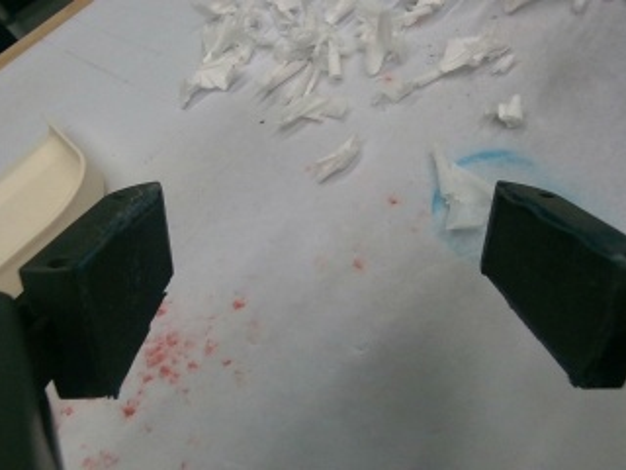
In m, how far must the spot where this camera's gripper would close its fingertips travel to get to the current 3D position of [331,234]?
0.05

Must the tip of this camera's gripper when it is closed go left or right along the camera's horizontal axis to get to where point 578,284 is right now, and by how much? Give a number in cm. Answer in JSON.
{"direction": "right", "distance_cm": 4.4}

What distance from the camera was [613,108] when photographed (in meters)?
0.16

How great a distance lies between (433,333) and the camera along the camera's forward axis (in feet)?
0.43

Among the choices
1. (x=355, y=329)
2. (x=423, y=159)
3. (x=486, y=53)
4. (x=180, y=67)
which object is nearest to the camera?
(x=355, y=329)

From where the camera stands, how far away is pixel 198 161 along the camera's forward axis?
0.679 feet

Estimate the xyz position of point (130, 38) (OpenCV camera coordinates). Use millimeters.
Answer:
(-134, -144, 307)

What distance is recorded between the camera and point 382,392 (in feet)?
0.41

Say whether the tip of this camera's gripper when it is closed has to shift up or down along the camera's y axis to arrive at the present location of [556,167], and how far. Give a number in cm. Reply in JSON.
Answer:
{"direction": "up", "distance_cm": 1.9}

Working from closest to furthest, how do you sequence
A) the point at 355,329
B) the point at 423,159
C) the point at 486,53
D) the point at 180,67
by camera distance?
the point at 355,329
the point at 423,159
the point at 486,53
the point at 180,67

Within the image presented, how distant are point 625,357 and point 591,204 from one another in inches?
3.28

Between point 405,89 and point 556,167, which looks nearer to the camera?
point 556,167

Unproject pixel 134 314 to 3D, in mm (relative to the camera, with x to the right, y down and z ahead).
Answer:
(-37, 17, 88)

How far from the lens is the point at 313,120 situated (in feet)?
0.66

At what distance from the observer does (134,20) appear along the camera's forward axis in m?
0.32

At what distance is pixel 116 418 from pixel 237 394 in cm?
4.5

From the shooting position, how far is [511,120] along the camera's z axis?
0.17 m

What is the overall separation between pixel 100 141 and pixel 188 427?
17.8 cm

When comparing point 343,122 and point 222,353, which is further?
point 343,122

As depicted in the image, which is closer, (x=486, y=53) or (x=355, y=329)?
(x=355, y=329)

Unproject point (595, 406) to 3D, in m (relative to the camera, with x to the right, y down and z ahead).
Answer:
(0.073, 0.044, 0.110)

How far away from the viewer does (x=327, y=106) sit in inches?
7.93

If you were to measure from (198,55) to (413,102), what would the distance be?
14.9 cm

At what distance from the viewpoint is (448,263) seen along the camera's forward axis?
14.2 cm

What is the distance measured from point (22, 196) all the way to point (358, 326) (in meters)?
0.20

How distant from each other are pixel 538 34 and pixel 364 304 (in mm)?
148

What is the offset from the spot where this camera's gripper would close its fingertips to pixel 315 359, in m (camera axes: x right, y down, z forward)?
(-0.002, 0.045, 0.029)
